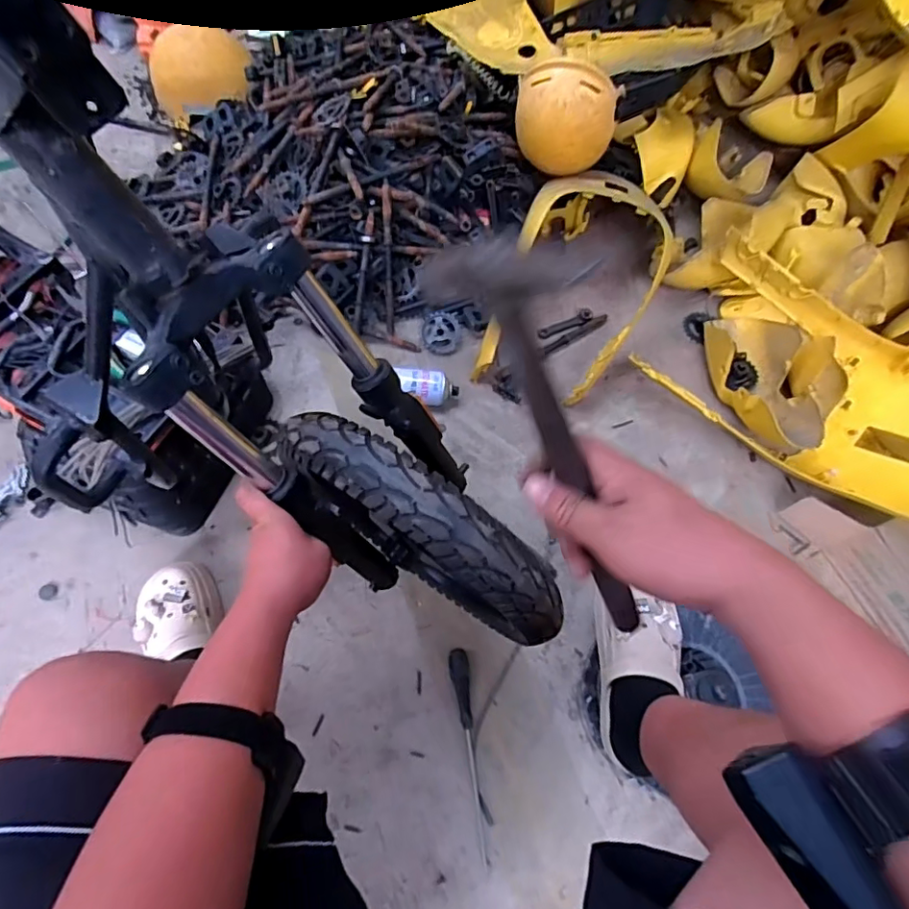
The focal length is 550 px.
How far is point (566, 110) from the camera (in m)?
1.034
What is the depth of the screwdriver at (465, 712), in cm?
84.2
